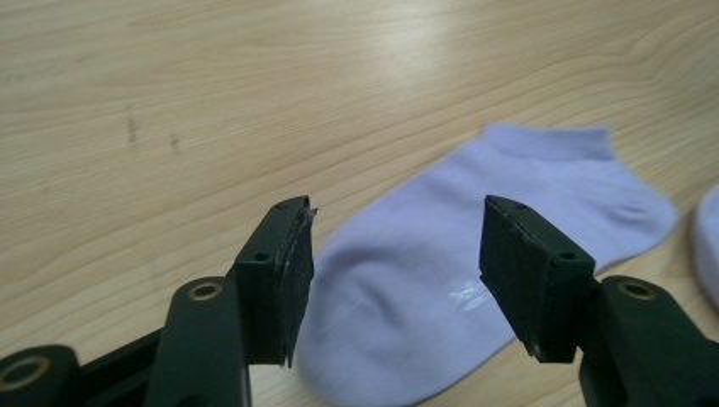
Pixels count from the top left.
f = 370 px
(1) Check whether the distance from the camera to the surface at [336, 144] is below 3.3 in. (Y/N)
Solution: N
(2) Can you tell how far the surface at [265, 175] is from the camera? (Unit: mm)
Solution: The camera is 187 mm from the surface at [265, 175].
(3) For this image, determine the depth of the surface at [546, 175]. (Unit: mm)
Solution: I'd estimate 182 mm.
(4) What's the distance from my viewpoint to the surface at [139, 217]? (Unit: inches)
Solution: That's 6.8 in.
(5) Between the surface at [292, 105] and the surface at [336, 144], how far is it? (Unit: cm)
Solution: The distance is about 3.9 cm.
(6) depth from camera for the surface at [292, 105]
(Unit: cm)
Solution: Estimated at 21.3 cm.
